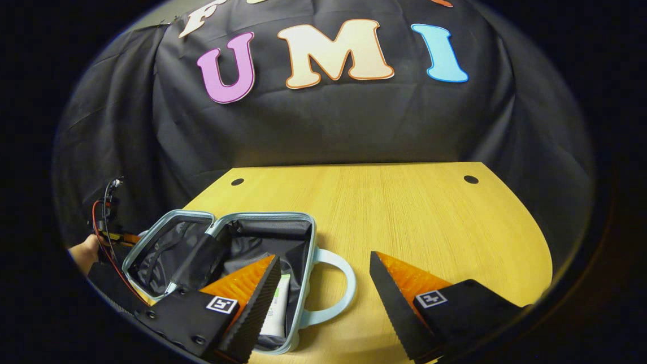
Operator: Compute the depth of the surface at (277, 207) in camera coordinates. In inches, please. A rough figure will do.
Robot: 19 inches from the camera.
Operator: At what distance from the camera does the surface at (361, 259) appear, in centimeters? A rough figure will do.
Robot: Close to 32 centimeters.
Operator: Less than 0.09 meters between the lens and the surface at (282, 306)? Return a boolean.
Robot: False
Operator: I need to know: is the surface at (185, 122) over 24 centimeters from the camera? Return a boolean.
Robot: True
